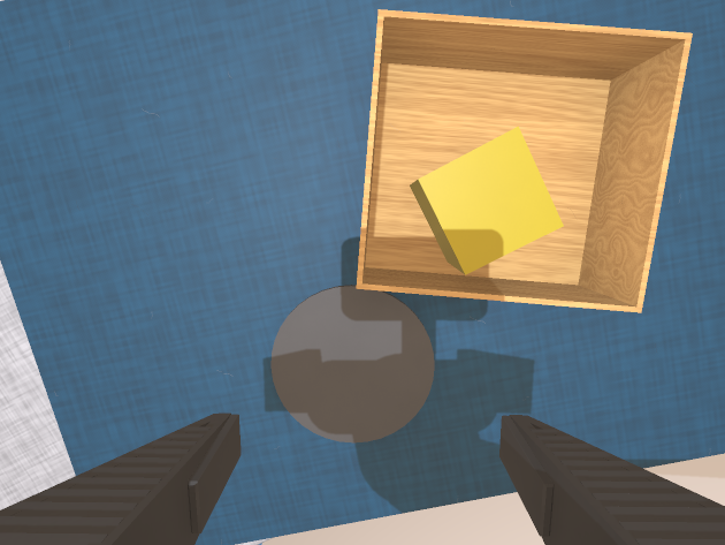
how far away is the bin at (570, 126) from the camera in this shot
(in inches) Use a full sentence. Relative to the camera, the bin at (570, 126) sits at a depth of 9.5 inches.
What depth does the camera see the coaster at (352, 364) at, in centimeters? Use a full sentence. The estimated depth of the coaster at (352, 364) from the camera is 26.6 centimeters.
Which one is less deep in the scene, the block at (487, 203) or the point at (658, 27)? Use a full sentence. Between the block at (487, 203) and the point at (658, 27), the one more in the foreground is the block at (487, 203).
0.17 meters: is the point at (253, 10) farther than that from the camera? yes
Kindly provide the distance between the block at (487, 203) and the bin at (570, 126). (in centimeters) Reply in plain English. Straight-line distance, the block at (487, 203) to the bin at (570, 126): 9.1 centimeters.
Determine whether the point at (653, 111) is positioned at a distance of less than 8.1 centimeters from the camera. no
